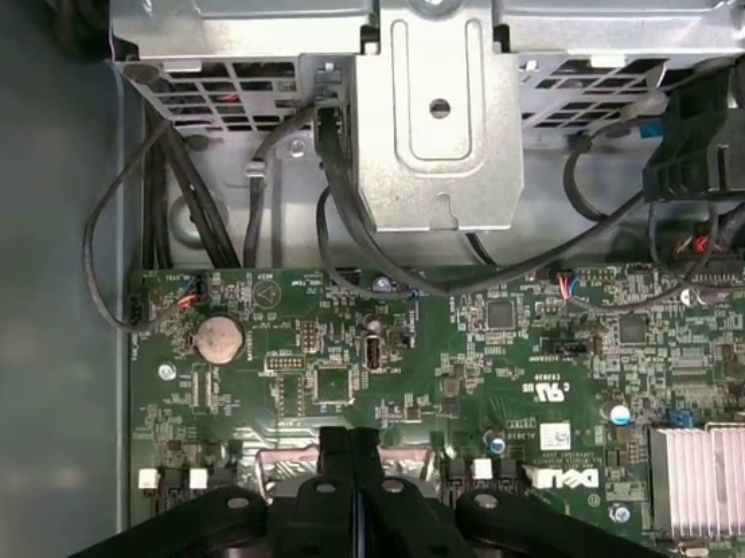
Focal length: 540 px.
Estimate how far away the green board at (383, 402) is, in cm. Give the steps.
True size ≈ 26.4 cm
Endpoints: (130, 392), (735, 416)
Size in the image = √((735 − 130)² + (416 − 392)²) = 605 px
Depth = focal length × true size / size in the image = 540 × 26.4 / 605 = 23.6 cm
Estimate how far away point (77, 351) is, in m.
0.190
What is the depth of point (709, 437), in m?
0.222
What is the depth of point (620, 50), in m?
0.160
